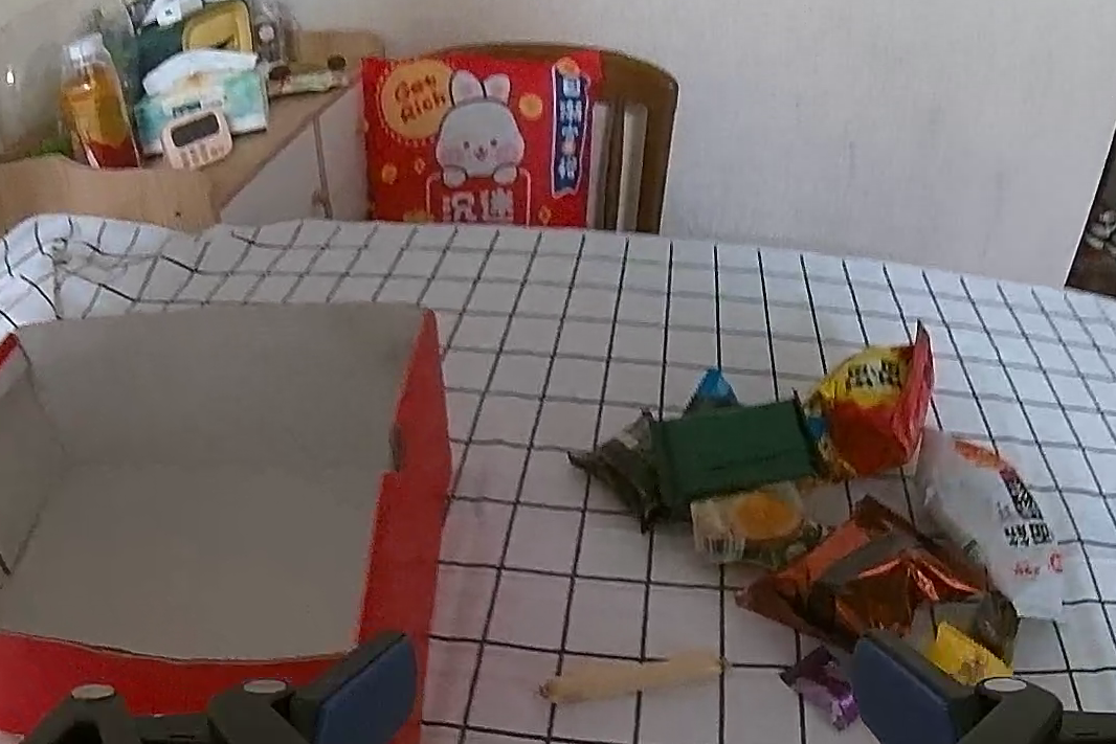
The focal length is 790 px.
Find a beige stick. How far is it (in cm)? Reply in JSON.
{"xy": [634, 678], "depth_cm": 35.4}
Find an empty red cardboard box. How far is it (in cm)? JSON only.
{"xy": [142, 490], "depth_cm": 41.3}
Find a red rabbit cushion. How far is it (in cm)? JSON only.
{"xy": [477, 139], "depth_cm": 105.7}
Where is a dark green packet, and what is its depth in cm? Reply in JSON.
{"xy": [734, 448], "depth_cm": 41.2}
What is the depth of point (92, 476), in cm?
41.7
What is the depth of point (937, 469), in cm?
42.3
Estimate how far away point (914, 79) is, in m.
1.119
